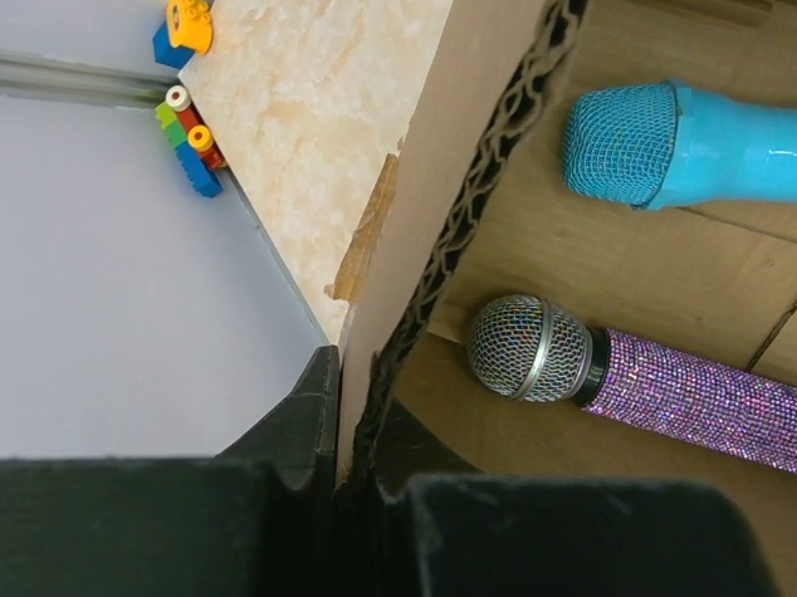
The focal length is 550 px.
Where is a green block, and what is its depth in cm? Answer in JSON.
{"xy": [167, 116], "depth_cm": 64.5}
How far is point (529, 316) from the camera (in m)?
0.249
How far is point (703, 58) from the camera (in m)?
0.221
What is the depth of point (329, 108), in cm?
49.6
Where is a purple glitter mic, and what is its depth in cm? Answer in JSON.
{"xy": [544, 361], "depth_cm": 24.3}
